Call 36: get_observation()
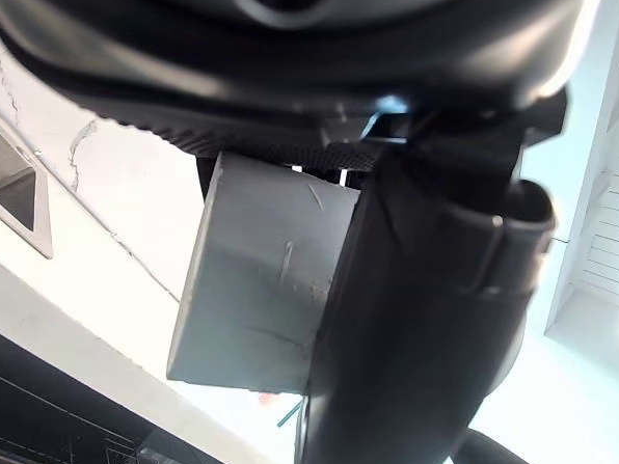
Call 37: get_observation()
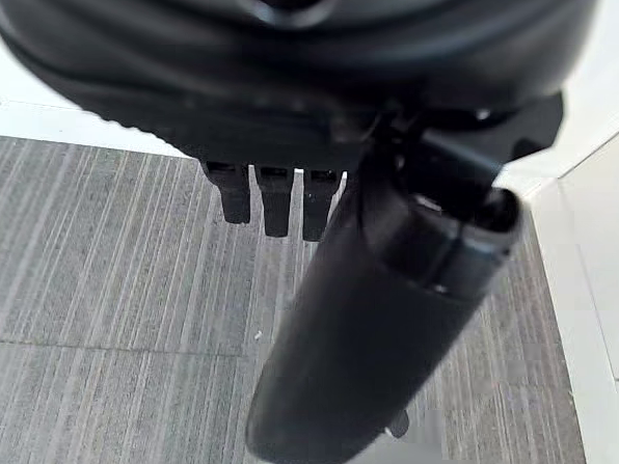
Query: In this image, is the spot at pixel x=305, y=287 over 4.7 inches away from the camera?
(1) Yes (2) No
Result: 2
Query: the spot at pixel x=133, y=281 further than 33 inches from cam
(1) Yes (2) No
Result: 2
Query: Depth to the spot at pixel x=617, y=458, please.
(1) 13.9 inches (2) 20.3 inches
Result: 2
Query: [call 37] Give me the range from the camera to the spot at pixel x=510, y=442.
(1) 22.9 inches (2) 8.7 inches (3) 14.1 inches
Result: 1
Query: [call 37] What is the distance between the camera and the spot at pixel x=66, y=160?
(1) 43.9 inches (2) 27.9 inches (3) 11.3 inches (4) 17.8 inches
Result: 2
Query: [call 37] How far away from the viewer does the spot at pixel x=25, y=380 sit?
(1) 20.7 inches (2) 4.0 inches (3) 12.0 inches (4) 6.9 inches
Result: 1
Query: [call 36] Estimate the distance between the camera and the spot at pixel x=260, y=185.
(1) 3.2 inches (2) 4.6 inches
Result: 1
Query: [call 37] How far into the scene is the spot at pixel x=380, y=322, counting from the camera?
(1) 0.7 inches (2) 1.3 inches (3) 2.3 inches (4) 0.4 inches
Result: 3
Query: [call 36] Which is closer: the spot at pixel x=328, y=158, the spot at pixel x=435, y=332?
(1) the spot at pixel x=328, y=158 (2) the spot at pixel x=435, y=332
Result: 2
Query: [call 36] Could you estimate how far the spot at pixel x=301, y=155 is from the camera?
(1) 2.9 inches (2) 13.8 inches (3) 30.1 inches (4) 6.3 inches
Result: 1
